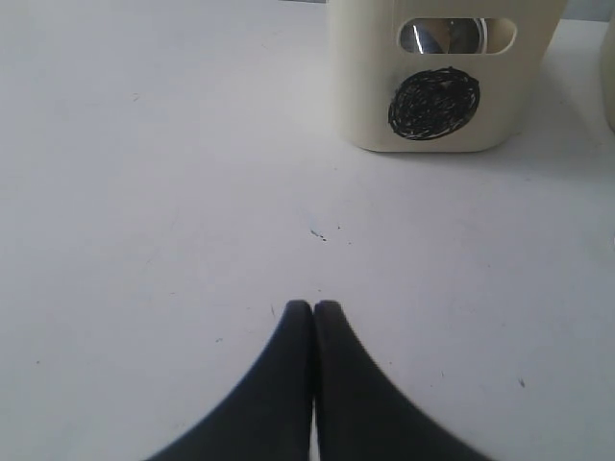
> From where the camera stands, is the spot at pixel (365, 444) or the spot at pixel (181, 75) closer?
the spot at pixel (365, 444)
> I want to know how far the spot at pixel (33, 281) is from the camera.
285 mm
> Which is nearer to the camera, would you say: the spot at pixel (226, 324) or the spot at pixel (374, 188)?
the spot at pixel (226, 324)
